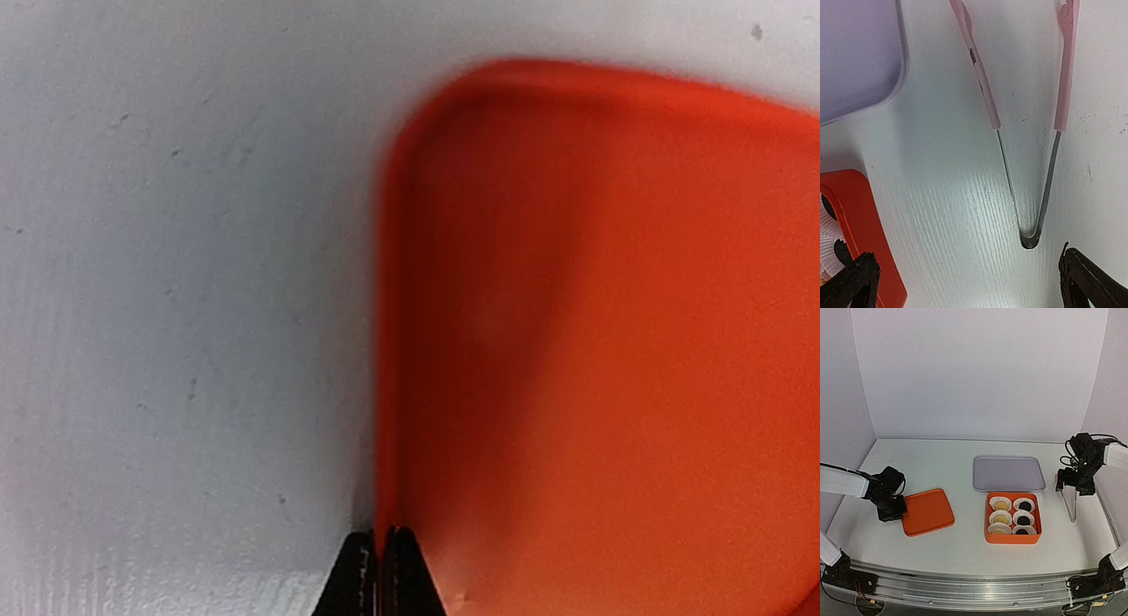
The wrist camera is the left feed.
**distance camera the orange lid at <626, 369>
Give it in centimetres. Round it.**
9 cm

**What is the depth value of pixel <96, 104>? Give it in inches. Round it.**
3 in

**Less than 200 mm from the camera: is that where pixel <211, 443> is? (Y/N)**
Y

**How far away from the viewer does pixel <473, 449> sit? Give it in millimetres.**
92 mm

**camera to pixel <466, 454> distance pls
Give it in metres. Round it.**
0.09 m

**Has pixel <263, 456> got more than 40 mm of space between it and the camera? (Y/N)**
Y

